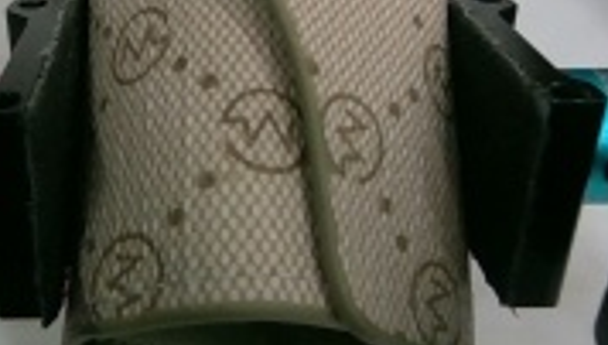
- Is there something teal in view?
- Yes, at the right edge.
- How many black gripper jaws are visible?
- Two black gripper jaws are visible.
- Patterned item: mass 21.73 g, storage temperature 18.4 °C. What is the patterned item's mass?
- The patterned item's mass is 21.73 g.
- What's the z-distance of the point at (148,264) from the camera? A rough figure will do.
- about 3 inches
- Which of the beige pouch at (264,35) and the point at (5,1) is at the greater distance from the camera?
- the point at (5,1)
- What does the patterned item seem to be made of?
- Mesh-textured fabric or faux leather.
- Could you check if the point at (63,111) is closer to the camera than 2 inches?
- no
